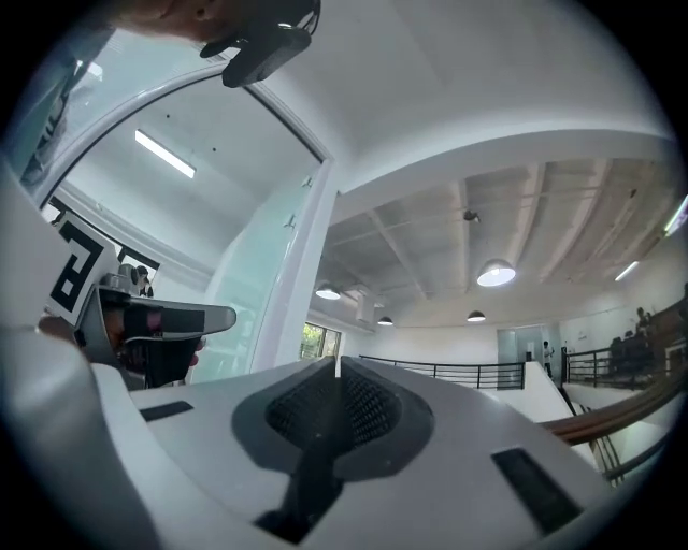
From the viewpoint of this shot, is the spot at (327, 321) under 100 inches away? No
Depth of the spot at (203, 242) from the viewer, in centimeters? 258.6
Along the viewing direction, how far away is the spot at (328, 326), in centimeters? 544.5
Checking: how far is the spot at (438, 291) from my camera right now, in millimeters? 5208
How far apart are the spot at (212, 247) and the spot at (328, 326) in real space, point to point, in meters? 4.136
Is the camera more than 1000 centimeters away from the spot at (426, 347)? No
